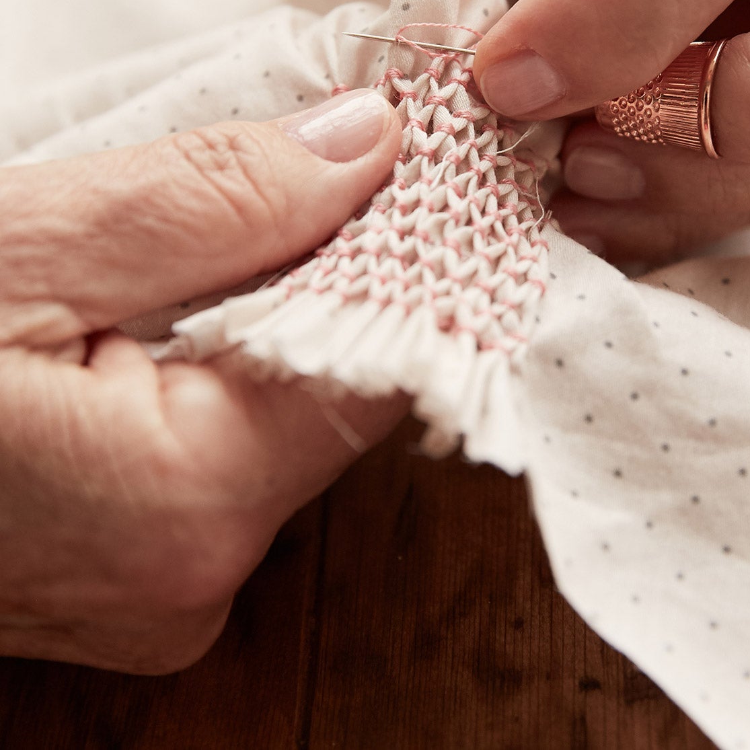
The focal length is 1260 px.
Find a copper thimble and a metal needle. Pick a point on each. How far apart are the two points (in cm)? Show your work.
Copper thimble: pixel (670, 103), depth ≈ 21.3 cm
Metal needle: pixel (411, 43), depth ≈ 20.3 cm
Offset in the image plane ≈ 4.4 cm
Depth offset = 21.3 - 20.3 = 1.0 cm
Distance = √(offset in the image plane² + depth offset²) = √(4.4² + 1.0²) = 4.5 cm
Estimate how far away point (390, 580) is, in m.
0.208
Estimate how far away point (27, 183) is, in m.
0.187
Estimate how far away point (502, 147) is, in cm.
20.6
